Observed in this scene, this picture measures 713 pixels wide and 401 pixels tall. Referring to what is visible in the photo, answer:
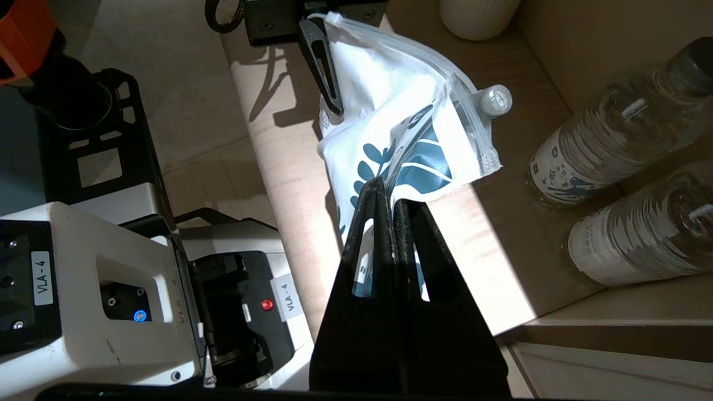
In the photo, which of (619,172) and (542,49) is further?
(542,49)

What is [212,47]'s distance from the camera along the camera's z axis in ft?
4.97

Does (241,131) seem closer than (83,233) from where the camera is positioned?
No

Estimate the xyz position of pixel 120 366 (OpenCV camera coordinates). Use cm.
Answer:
(-21.2, 14.8, 31.7)

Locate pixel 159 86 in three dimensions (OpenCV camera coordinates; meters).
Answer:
(-0.813, -0.465, 1.458)

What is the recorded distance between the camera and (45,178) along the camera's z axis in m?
0.55

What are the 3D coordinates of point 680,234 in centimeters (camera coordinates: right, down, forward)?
(21.7, 2.4, 24.1)

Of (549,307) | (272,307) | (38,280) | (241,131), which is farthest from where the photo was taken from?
(241,131)

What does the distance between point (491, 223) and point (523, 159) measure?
8.4 cm

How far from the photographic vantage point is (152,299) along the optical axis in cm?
48.4

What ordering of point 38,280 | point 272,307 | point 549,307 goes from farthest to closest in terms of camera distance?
1. point 272,307
2. point 549,307
3. point 38,280

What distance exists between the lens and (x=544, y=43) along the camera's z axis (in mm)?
425

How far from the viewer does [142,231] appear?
1.768 ft

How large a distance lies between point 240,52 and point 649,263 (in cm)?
48.3

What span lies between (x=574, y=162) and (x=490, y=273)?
0.13 m

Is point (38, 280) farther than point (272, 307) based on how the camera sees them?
No

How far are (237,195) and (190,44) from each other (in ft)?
2.49

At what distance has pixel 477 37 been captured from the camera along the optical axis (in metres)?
0.45

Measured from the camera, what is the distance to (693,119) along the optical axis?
0.24 m

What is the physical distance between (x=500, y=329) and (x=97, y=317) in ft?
1.20

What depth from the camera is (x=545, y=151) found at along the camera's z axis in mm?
345

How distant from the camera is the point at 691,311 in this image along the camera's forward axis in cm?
22.4

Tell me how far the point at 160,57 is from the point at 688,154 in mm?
1746
